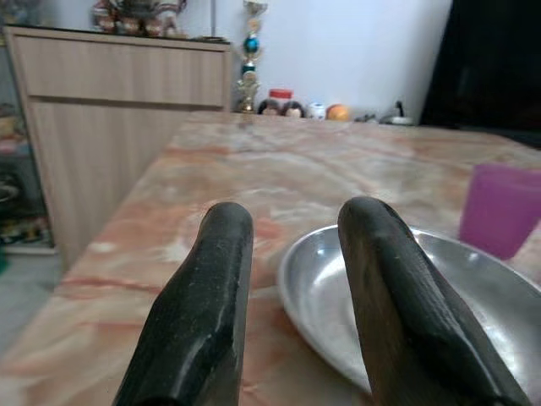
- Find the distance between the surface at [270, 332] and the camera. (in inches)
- 9.1 inches
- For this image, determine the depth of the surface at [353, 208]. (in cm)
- 10.0 centimetres
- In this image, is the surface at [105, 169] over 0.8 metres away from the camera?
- yes
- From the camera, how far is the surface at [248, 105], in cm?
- 147.5 centimetres
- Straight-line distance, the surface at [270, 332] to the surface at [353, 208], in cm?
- 15.9 centimetres
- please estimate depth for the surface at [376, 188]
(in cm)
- 49.7 centimetres
